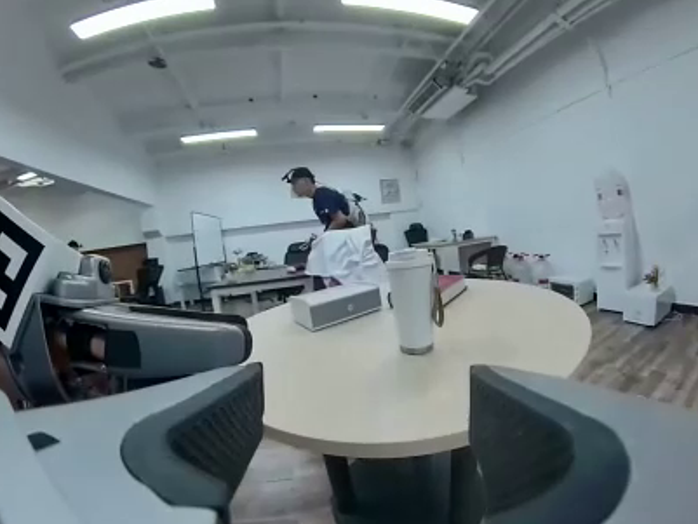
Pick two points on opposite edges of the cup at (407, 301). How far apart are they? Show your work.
Real size ≈ 8.1 cm
Endpoints: (392, 303), (435, 299)
Size in pixels = √((435 − 392)² + (303 − 299)²) = 43 px
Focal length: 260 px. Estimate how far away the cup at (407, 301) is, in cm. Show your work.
Depth = focal length × real size / size in pixels = 260 × 8.1 / 43 = 49.0 cm
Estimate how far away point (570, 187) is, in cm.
247.9
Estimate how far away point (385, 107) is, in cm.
479.0
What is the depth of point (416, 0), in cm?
176.1
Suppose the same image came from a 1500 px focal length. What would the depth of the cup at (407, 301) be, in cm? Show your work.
Depth = focal length × real size / size in pixels = 1500 × 8.1 / 43 = 282.6 cm
